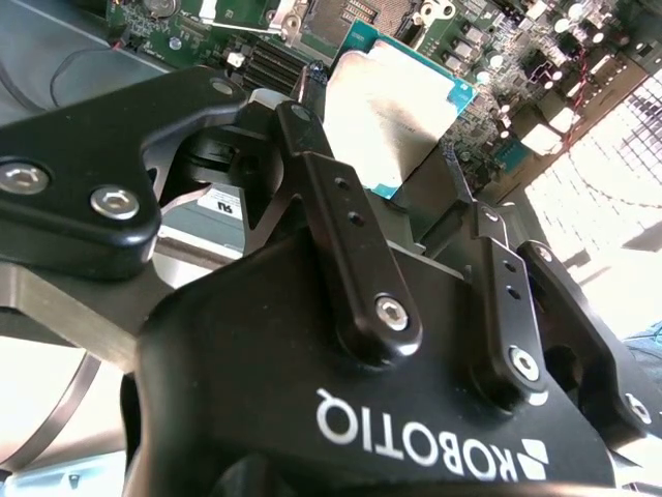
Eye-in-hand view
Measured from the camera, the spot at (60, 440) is 11.0 in away.
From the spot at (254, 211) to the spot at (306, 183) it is 1.0 in.
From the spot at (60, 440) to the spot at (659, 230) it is 15.1 in.
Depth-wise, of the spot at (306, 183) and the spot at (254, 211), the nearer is the spot at (306, 183).
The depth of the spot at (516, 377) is 2.5 in.
